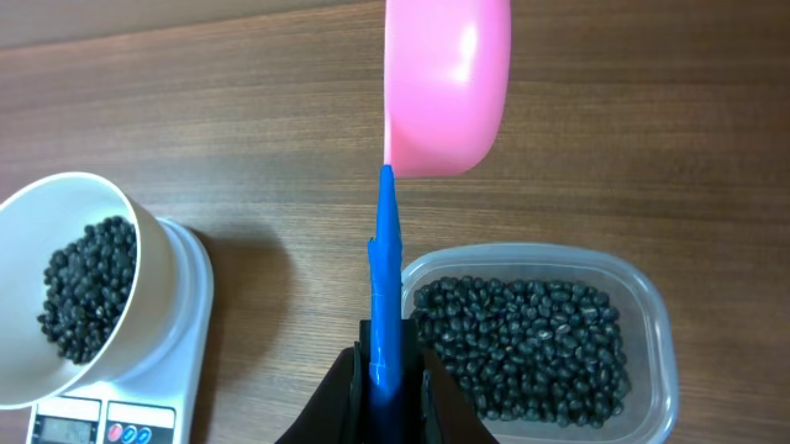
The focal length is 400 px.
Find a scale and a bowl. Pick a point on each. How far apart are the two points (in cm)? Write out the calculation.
Scale: at (132, 408), depth ≈ 32.3 cm
Bowl: at (64, 202), depth ≈ 32.9 cm
Offset across the image ≈ 17.9 cm
Depth offset = 32.9 − 32.3 = 0.6 cm
Straight-line distance = √(offset across the image² + depth offset²) = √(17.9² + 0.6²) = 17.9 cm
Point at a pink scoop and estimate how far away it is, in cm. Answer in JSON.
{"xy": [448, 35], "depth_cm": 11.2}
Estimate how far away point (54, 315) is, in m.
0.33
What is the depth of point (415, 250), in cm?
33.4
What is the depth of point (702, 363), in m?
0.27
